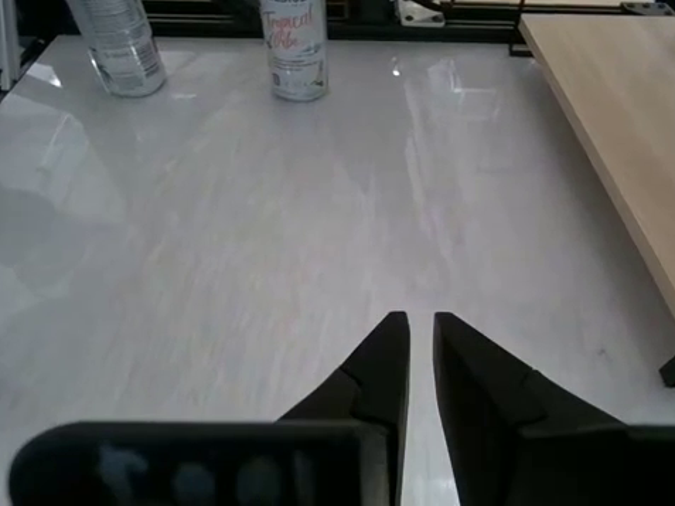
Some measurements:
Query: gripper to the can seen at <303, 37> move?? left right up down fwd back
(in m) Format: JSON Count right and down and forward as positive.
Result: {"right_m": -0.078, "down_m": -0.092, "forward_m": 0.341}
